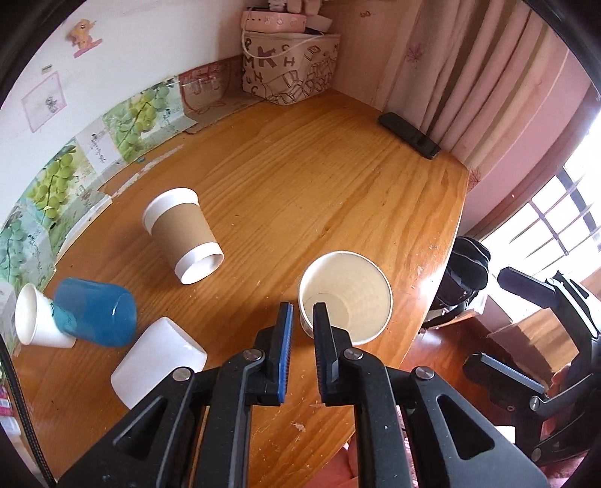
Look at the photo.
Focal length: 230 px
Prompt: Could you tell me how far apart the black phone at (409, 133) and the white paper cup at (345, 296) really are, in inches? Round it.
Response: 16 in

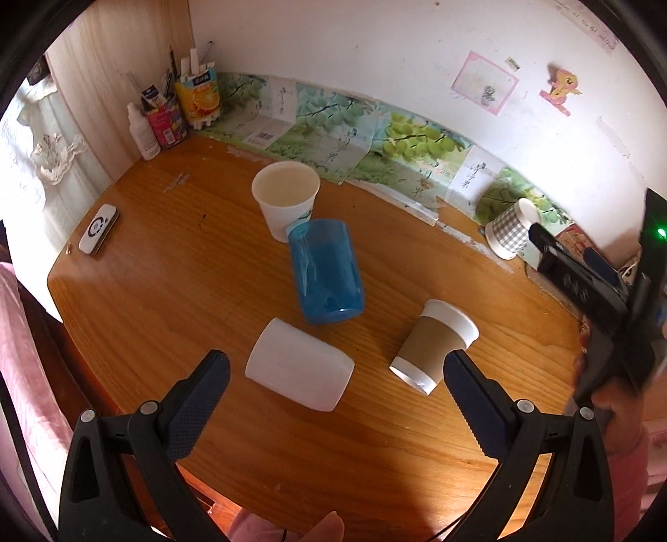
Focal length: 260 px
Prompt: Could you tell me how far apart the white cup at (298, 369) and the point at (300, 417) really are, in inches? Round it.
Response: 3 in

